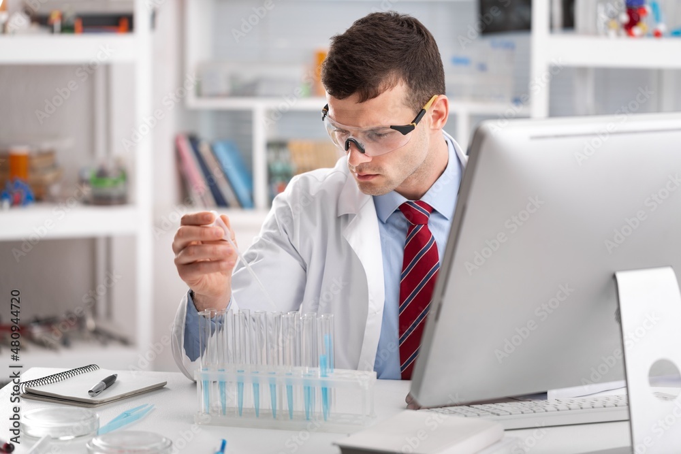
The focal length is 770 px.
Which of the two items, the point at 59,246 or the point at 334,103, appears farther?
the point at 59,246

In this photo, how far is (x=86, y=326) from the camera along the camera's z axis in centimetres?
320

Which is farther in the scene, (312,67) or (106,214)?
(312,67)

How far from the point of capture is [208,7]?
361 cm

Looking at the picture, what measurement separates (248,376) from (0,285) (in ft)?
7.76

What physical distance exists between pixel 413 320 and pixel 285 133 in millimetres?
2135

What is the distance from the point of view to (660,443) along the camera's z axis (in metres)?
1.07

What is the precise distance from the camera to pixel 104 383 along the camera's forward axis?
1379 millimetres

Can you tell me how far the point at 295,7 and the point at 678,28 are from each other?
1.64 meters

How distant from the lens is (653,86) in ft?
10.5

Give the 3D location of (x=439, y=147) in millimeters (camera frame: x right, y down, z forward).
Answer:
(235, -189, 1841)

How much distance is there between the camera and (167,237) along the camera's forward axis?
339 centimetres

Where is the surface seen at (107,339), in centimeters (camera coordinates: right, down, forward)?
(-94, 45, 313)

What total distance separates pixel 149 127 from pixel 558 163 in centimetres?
224

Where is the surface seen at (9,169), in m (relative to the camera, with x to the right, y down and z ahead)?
(-1.22, -0.21, 2.87)

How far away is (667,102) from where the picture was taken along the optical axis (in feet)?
10.3

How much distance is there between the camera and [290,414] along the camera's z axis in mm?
1219

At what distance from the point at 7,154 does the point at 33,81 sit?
464 millimetres

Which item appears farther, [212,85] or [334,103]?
[212,85]

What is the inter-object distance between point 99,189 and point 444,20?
168 centimetres

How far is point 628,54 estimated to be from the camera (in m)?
2.84

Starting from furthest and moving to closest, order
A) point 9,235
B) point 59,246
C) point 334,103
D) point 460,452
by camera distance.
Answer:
1. point 59,246
2. point 9,235
3. point 334,103
4. point 460,452

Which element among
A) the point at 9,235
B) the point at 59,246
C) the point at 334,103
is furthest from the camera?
the point at 59,246
